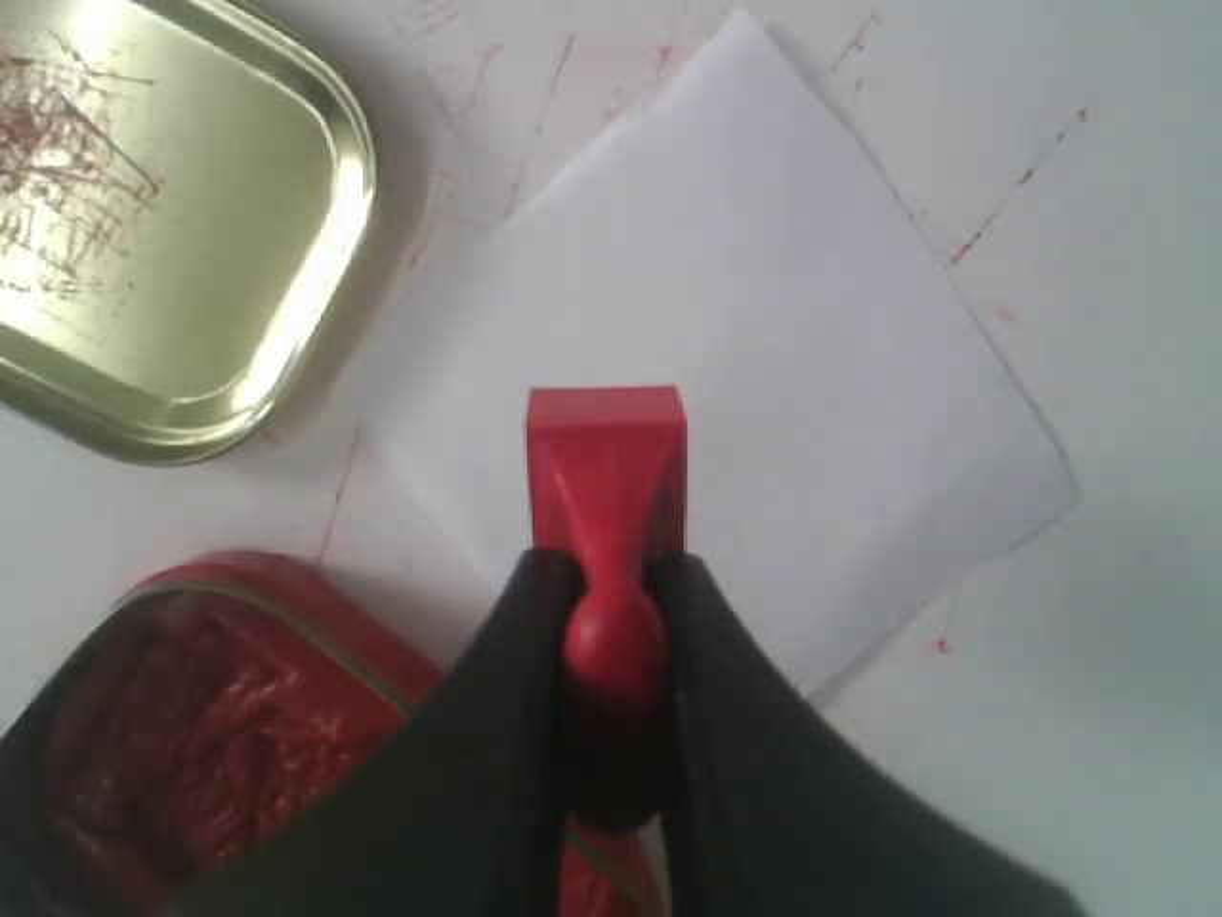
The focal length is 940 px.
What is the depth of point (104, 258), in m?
0.18
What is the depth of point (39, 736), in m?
0.18
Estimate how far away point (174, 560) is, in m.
0.19
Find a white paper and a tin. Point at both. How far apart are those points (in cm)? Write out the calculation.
White paper: at (728, 253), depth ≈ 18.2 cm
Tin: at (188, 180), depth ≈ 17.5 cm
Gap in the image plane ≈ 10.1 cm
Depth gap = 18.2 - 17.5 = 0.7 cm
Straight-line distance = √(gap in the image plane² + depth gap²) = √(10.1² + 0.7²) = 10.1 cm
